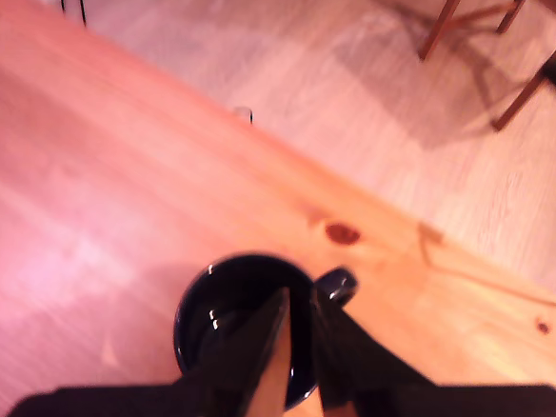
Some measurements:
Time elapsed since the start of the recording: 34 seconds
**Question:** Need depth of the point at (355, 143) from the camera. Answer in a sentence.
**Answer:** The camera is 54.0 in from the point at (355, 143).

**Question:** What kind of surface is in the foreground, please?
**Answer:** A wooden tabletop with knots

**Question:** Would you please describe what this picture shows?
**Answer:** A dark mug sits on a wooden table beneath a black gripper, with a pale floor and some furniture legs visible beyond the table's edge.

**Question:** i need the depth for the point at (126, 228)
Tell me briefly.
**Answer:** Maybe 13.2 in.

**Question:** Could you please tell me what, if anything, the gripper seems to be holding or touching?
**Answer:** Unclear; its fingers overlap a dark mug

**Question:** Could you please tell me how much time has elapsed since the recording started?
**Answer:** 34 seconds

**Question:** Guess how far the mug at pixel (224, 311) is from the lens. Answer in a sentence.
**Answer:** That's 11.3 in.

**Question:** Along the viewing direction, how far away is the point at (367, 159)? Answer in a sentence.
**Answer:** The camera is 53.0 in from the point at (367, 159).

